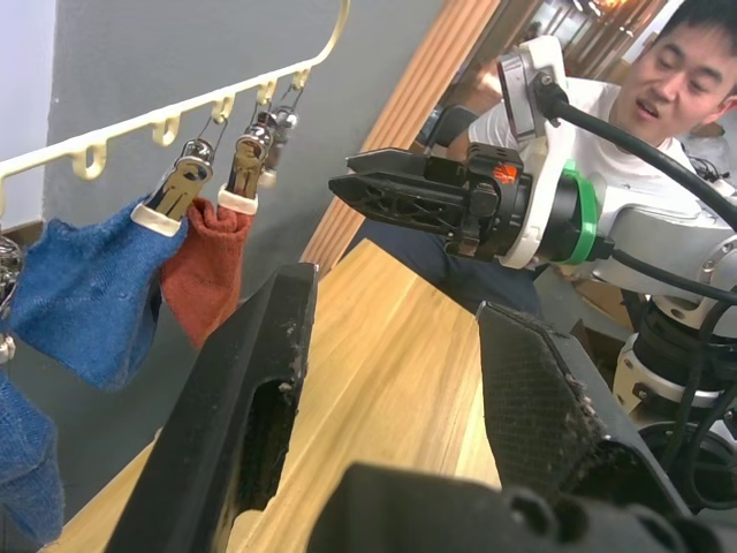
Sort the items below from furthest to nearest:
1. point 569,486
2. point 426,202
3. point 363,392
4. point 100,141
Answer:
point 363,392, point 426,202, point 100,141, point 569,486

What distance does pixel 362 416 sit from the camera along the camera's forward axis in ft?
1.495

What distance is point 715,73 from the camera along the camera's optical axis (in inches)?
27.28

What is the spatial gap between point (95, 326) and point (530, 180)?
228 mm

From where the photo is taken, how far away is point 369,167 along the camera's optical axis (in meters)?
0.248

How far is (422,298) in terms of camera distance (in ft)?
2.122

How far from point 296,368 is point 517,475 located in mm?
42

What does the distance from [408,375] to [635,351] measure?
0.883ft

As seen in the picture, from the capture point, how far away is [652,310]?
0.278 m

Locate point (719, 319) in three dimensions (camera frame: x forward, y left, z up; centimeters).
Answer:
(24.4, -19.4, -2.4)

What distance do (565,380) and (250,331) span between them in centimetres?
5.0

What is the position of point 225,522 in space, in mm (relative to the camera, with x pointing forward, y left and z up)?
(52, 16, -29)

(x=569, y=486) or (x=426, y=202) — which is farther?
(x=426, y=202)

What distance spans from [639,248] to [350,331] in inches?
14.21

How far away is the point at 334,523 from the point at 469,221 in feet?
0.637

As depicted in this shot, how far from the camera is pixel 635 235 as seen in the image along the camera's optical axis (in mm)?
245

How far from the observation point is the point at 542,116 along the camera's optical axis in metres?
0.215

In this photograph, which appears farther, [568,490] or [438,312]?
[438,312]

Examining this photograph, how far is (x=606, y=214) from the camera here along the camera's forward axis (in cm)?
24.6

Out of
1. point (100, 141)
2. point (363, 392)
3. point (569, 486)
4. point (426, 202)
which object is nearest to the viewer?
point (569, 486)

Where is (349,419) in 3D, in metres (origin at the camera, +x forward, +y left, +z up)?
(0.450, 0.017, -0.143)

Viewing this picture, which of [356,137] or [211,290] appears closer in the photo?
[211,290]

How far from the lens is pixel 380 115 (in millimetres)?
531
